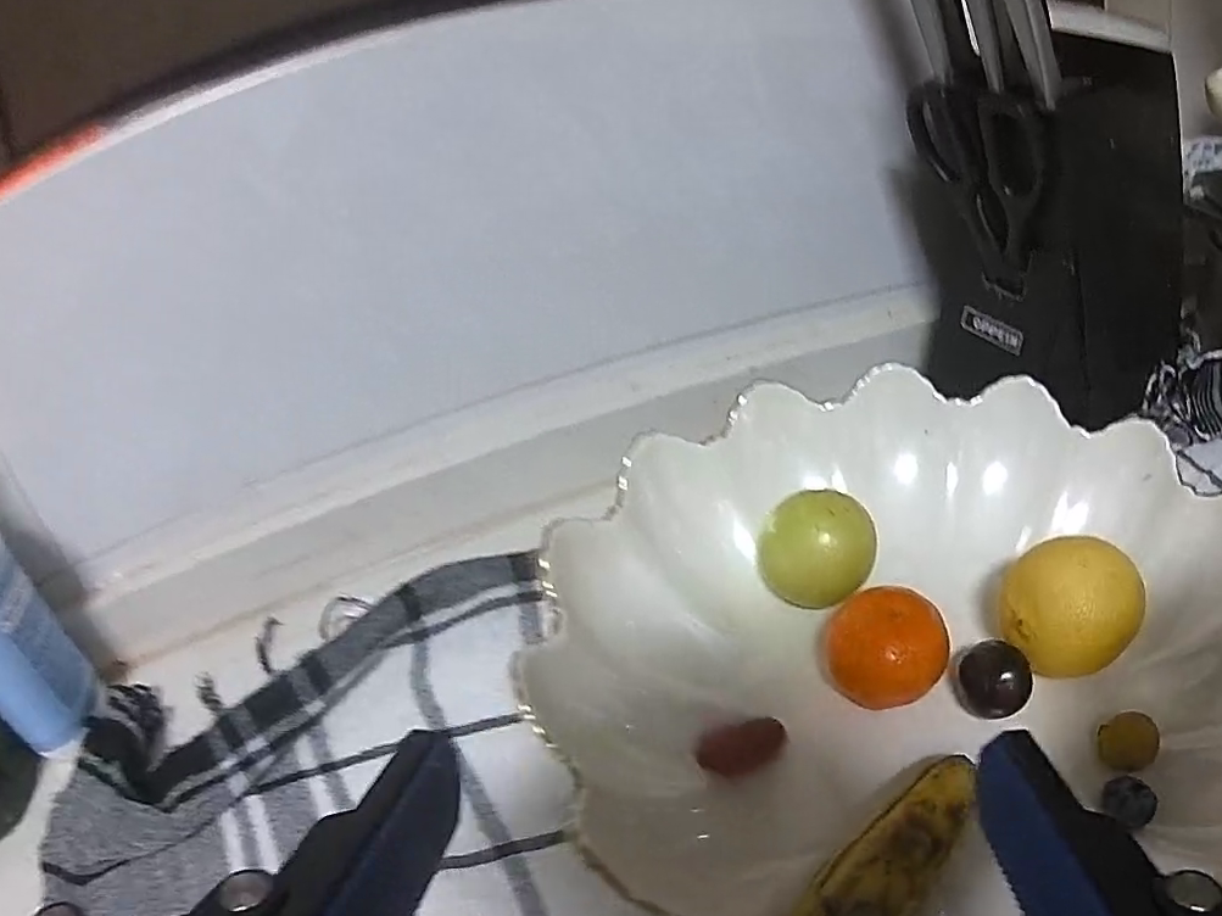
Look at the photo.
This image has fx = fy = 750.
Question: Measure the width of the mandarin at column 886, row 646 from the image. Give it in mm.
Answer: About 45mm, judging by the image.

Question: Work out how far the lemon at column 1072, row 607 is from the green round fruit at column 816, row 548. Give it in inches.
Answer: That's roughly 4.0in.

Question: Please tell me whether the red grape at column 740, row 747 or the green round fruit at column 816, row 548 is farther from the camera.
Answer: The green round fruit, by depth.

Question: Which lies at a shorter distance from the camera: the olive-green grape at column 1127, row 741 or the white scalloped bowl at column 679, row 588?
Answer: It's the olive-green grape.

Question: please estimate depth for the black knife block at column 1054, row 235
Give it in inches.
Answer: Looks like 12.4in.

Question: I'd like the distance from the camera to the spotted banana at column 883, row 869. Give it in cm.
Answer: 19.0cm, roughly.

